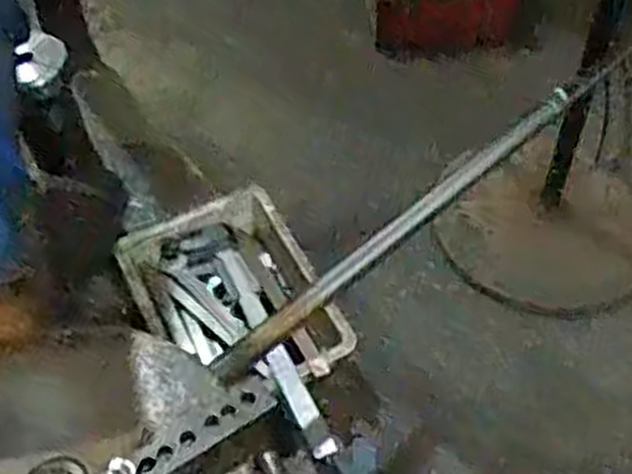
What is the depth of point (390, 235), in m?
0.562
